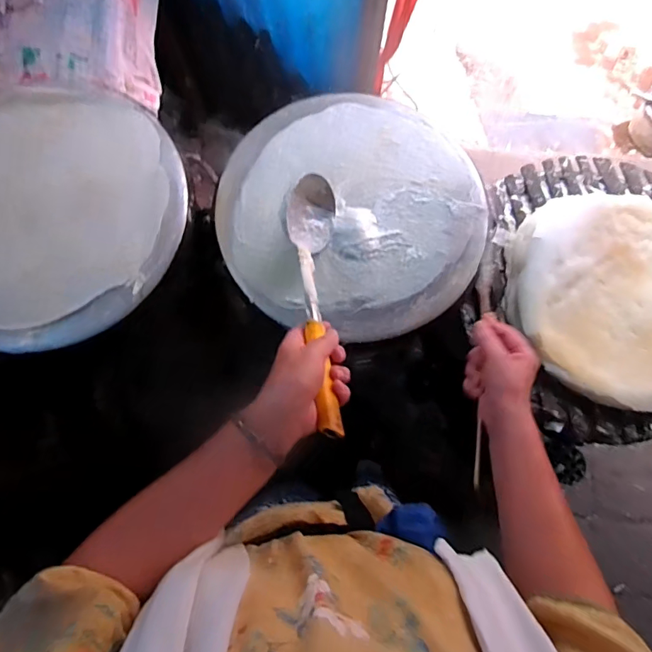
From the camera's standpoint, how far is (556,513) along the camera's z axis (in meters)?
0.424

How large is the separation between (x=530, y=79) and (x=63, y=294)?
219.9 cm

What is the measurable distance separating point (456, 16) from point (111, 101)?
199.1 centimetres

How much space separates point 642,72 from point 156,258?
97.33 inches

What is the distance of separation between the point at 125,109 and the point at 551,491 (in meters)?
0.692

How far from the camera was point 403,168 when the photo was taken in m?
0.650

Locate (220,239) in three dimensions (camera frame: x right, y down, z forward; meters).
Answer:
(-0.148, -0.122, 0.637)

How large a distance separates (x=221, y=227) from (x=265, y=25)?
847 mm

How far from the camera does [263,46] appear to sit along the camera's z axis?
125.4 centimetres

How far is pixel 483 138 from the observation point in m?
1.673

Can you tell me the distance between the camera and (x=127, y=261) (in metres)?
0.574

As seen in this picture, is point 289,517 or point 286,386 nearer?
point 286,386

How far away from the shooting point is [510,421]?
47.5 cm

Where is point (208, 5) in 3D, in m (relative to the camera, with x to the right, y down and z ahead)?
(-0.300, -0.820, 1.158)

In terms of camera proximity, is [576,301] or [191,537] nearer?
[191,537]

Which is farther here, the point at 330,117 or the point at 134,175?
the point at 330,117

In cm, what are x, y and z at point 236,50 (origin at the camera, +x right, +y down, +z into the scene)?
(-25.2, -77.4, 127.3)

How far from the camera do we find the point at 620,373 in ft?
2.318

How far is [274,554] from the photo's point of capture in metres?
0.384

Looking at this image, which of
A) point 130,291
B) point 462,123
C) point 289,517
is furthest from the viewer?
point 462,123

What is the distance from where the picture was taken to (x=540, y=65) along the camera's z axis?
6.815 feet

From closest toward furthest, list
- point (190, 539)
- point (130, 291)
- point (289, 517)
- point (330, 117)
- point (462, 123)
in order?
point (190, 539), point (289, 517), point (130, 291), point (330, 117), point (462, 123)

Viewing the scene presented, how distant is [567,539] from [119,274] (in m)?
0.569
